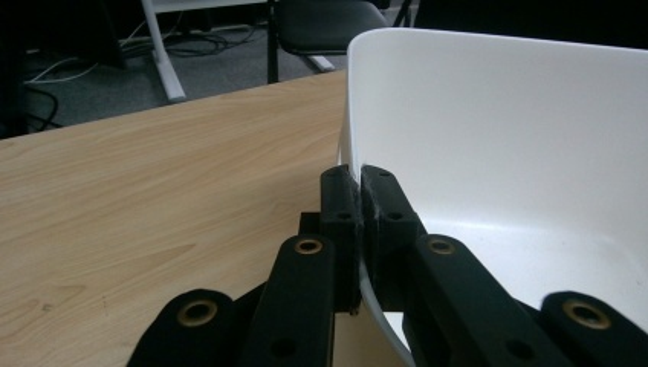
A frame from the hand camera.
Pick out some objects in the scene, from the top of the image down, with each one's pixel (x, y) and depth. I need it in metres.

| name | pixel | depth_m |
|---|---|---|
| black chair | [303, 28] | 0.997 |
| black cable | [217, 43] | 1.841 |
| white metal table leg | [321, 63] | 1.685 |
| white metal table leg | [173, 89] | 1.442 |

